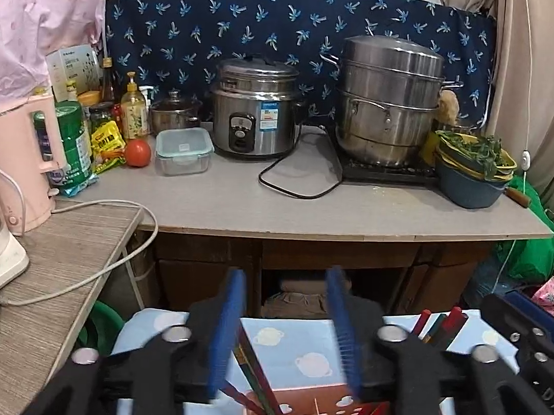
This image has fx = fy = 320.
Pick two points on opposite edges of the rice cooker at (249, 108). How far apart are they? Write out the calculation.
Real span ≈ 24.1 cm
Endpoints: (213, 108), (299, 109)
Span in the image = √((299 − 213)² + (109 − 108)²) = 86 px
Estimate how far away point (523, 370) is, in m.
0.090
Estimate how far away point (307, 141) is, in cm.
104.2
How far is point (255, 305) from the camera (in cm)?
90.2
